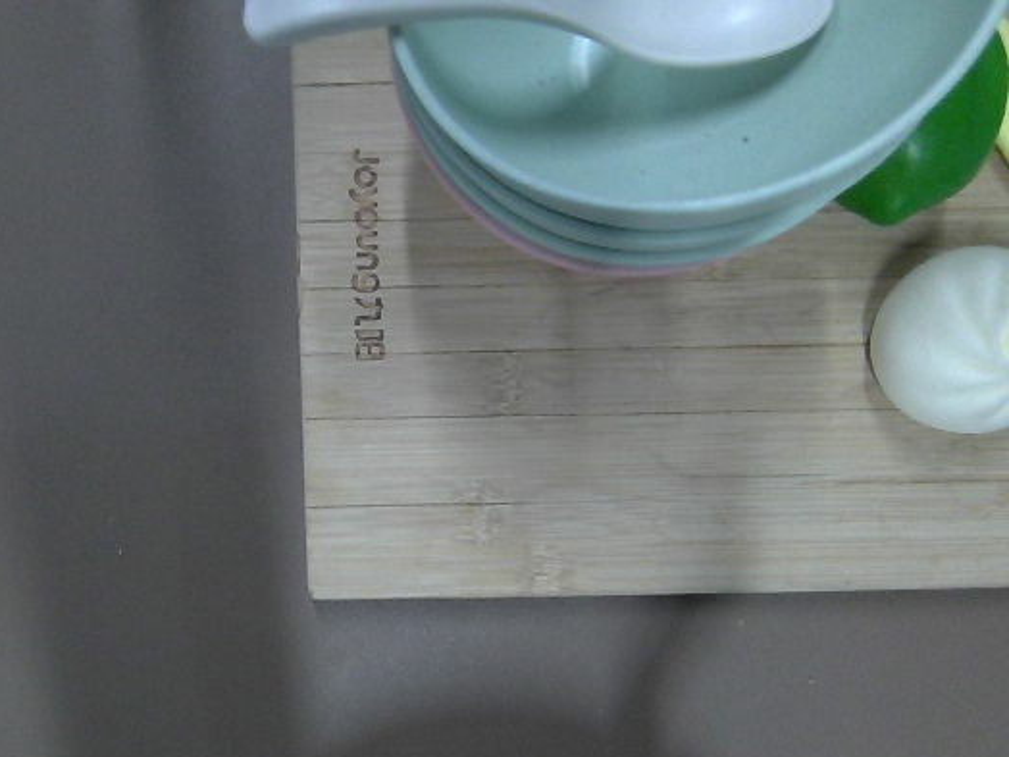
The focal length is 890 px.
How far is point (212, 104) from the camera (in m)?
0.314
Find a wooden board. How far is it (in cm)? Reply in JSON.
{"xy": [536, 428], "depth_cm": 31.4}
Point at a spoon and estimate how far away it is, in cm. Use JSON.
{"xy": [698, 33], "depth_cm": 23.2}
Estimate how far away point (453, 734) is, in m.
0.332
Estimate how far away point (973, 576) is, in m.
0.316
